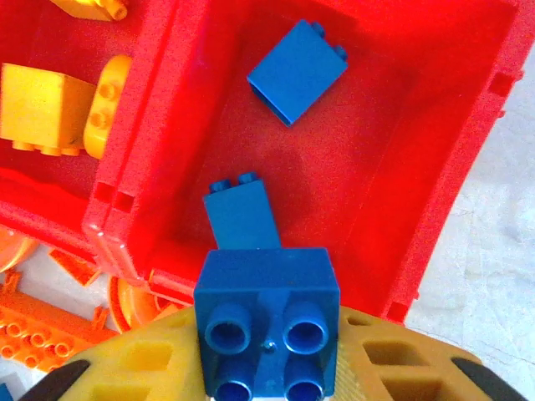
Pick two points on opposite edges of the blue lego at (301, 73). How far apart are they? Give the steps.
Physical span ≈ 3.1 cm
Endpoints: (275, 47), (321, 93)
Span in pixels = √((321 - 275)² + (93 - 47)²) = 65 px
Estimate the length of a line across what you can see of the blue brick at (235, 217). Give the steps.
Physical span ≈ 3.1 cm
Endpoints: (211, 225), (270, 208)
Span in pixels = √((270 - 211)² + (225 - 208)²) = 61 px
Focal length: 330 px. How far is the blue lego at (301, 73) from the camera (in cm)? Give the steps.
Depth = focal length × physical span / span in pixels = 330 × 3.1 / 65 = 15.7 cm
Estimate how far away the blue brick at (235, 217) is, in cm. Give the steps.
Depth = focal length × physical span / span in pixels = 330 × 3.1 / 61 = 16.8 cm
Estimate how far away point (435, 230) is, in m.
0.12
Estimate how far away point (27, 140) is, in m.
0.17
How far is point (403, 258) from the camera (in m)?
0.12
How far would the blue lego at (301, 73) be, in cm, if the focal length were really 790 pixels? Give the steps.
Depth = focal length × physical span / span in pixels = 790 × 3.1 / 65 = 37.7 cm
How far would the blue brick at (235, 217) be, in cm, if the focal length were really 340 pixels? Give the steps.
Depth = focal length × physical span / span in pixels = 340 × 3.1 / 61 = 17.3 cm
